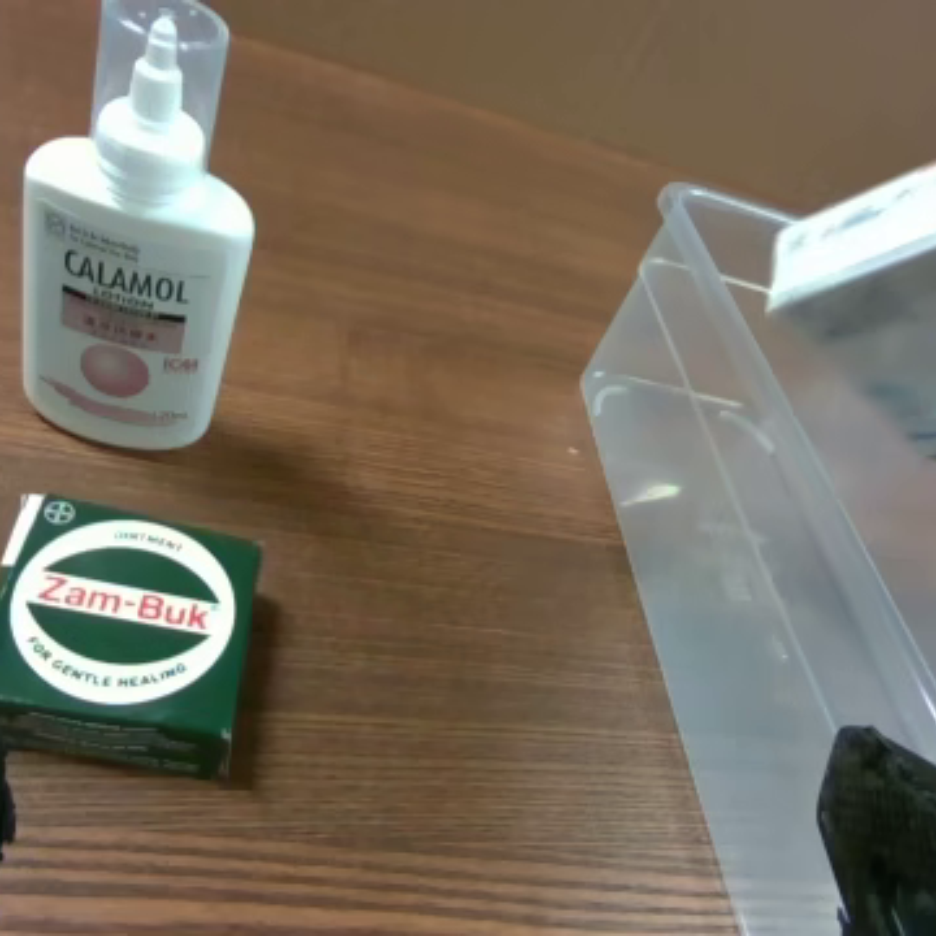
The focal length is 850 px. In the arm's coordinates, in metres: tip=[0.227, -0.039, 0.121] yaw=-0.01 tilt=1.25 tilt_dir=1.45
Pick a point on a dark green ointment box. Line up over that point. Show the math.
Dark green ointment box: at (102, 672)
Spot straight below the gripper: below the image
Offset right in the image ≈ -0.044 m
Offset up in the image ≈ 0.066 m
Image right, in the arm's axes = (cos(yaw), sin(yaw)) = (cos(-0.01), sin(-0.01)) = (1.000, -0.010)
Image up, in the arm's axes = (-sin(yaw), cos(yaw)) = (0.010, 1.000)
Move = offset right * image right + offset up * image up = -0.044 * (1.000, -0.010) + 0.066 * (0.010, 1.000) = (-0.043, 0.066) m
New position = tip + move = (0.227, -0.039) + (-0.043, 0.066) = (0.184, 0.027) m
Length of the move = sqrt((-0.043)^2 + 0.066^2) = 0.079 m
Lined up before the move (within 0.02 m)? 0.079 >= 0.02, so no
